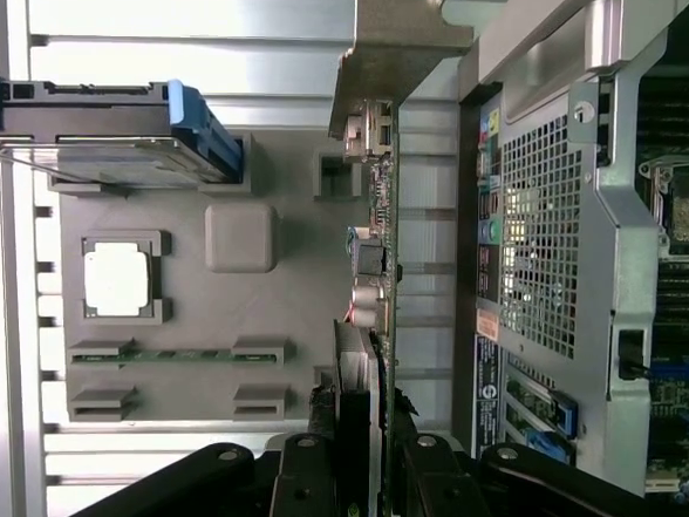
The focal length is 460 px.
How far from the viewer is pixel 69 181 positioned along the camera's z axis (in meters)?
0.282

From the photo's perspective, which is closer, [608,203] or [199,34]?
[608,203]

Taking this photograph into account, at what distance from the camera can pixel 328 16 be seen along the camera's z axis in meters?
0.331

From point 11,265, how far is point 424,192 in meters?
0.304

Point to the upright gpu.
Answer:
(383, 215)

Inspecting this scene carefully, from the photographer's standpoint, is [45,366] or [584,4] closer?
[584,4]

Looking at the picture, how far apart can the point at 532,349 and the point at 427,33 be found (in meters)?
0.195

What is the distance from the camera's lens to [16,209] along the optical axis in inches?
12.81

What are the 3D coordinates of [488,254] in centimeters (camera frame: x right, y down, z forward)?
(9.6, -0.2, 30.8)

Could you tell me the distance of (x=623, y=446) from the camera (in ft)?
0.586

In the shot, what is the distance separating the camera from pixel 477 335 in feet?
1.075

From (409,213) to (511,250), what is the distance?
9.0 cm

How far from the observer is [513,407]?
304 millimetres

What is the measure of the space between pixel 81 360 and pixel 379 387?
260mm

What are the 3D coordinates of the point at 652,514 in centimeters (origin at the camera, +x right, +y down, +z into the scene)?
(5.3, 4.4, 7.9)

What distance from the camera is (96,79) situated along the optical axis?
0.326m

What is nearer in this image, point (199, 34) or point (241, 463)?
point (241, 463)

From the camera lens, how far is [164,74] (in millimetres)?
328
